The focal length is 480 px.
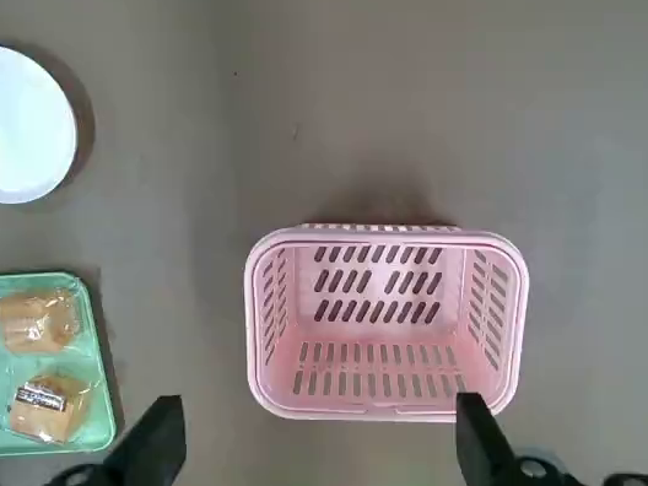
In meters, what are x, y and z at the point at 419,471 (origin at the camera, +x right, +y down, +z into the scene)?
(0.137, 0.329, 0.682)

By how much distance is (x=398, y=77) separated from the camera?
0.549 meters

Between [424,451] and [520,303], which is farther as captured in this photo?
[424,451]

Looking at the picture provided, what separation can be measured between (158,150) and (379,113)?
0.275 meters

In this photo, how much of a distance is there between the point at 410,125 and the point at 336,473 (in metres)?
0.498

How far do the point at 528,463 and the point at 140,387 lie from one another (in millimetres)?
675

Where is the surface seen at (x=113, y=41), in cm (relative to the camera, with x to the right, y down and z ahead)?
(-24.7, -23.8, 56.4)

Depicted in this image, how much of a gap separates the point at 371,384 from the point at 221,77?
1.308 ft

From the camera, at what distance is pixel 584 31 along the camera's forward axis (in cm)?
51.9

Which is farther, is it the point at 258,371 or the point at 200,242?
the point at 200,242

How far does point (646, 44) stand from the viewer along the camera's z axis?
0.517 meters

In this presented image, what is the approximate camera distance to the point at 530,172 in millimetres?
564

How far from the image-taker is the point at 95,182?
61.1 centimetres

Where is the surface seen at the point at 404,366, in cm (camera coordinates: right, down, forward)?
(9.8, 15.0, 57.6)

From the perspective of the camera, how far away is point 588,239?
0.580 meters

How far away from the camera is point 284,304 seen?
584mm

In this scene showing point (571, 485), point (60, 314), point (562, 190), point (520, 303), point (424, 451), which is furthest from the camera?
point (424, 451)

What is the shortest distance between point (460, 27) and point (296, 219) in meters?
0.298

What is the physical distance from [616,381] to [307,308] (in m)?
0.431

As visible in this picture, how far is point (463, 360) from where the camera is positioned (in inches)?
22.61

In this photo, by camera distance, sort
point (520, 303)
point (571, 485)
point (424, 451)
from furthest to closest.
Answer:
point (424, 451) → point (520, 303) → point (571, 485)

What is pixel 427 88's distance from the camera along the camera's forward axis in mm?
549

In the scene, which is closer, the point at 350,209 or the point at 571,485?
the point at 571,485
